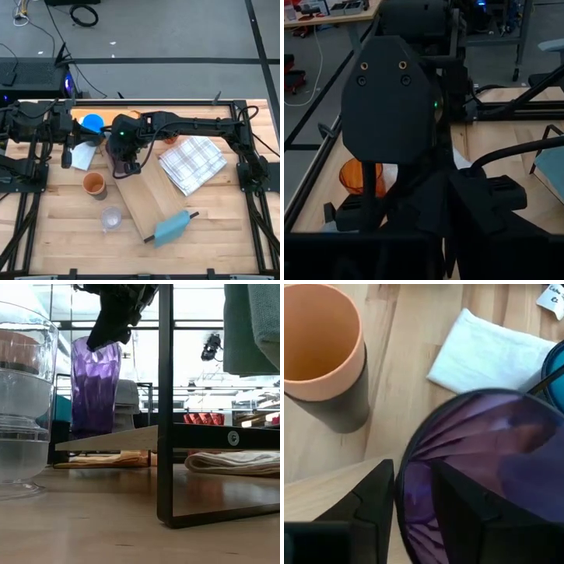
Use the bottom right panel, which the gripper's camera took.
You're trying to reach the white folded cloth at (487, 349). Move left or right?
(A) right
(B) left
A
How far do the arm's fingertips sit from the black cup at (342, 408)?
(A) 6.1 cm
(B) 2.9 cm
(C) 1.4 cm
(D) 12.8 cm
D
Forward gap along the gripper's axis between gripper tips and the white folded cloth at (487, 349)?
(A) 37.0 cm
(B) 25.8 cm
B
